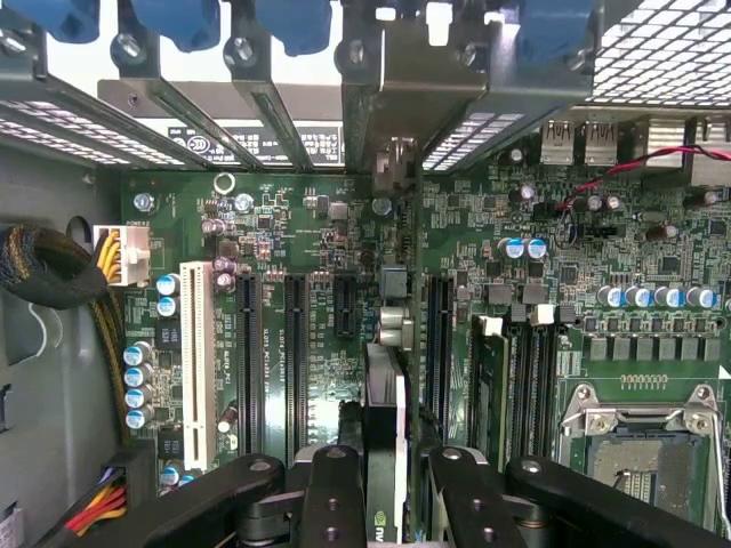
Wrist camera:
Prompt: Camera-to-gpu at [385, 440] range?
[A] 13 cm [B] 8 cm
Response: [A]

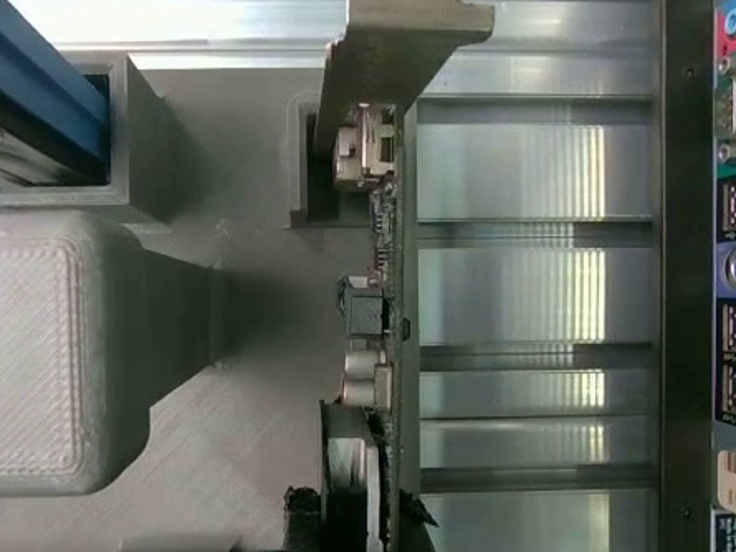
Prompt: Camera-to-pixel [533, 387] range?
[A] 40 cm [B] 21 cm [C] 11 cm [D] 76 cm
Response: [B]

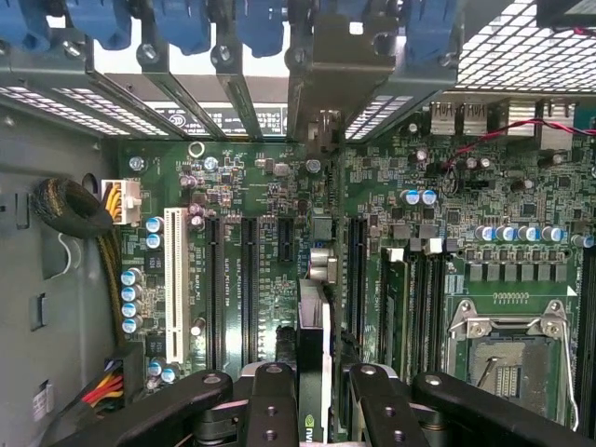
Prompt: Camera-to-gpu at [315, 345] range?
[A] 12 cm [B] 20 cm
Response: [A]

